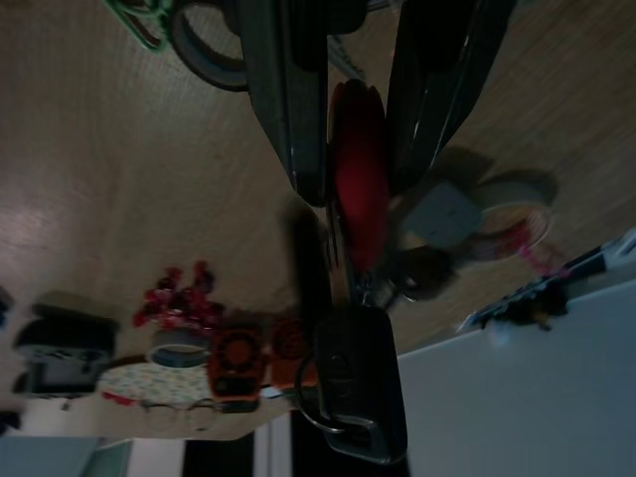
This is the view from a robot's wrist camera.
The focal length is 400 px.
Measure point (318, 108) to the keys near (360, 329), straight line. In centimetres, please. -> 4.4
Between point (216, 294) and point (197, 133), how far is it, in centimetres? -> 20.7
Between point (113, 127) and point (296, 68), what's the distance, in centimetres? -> 22.2
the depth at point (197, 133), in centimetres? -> 25.2
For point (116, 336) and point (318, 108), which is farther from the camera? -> point (116, 336)
